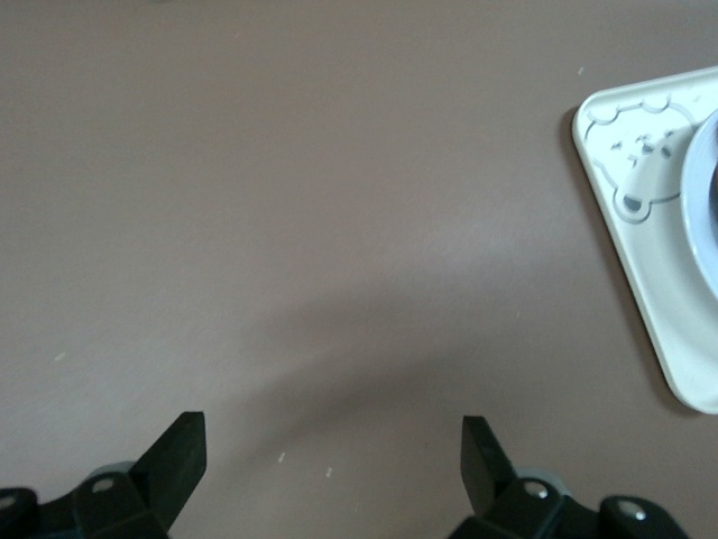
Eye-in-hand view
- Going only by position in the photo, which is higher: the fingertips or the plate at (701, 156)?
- the plate at (701, 156)
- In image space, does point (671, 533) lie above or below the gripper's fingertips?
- below
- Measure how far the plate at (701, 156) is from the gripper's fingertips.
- 14.1 inches
